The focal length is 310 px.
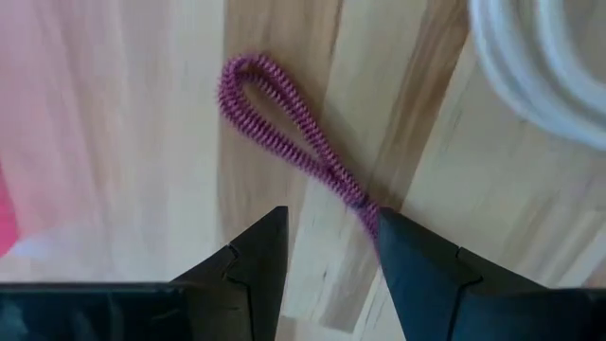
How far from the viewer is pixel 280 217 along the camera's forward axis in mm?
95

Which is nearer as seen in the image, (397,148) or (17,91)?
(397,148)

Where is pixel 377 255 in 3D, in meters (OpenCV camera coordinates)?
(0.035, 0.040, 0.149)

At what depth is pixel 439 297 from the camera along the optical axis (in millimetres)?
65

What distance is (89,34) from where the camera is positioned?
0.127 metres

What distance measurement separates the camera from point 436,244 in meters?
0.075

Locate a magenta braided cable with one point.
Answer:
(285, 113)

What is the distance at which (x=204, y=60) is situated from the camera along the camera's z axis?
12.3cm

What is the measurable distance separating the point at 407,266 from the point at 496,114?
7.2 centimetres

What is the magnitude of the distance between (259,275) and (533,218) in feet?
0.400

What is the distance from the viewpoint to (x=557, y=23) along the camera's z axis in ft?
0.317

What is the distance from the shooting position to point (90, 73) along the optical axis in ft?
0.444

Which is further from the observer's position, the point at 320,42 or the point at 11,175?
the point at 11,175

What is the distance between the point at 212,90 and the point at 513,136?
0.394ft

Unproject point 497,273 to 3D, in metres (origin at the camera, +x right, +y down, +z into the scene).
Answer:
(0.039, 0.020, 0.061)

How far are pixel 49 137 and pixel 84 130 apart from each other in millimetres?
24

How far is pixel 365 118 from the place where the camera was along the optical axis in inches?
4.79
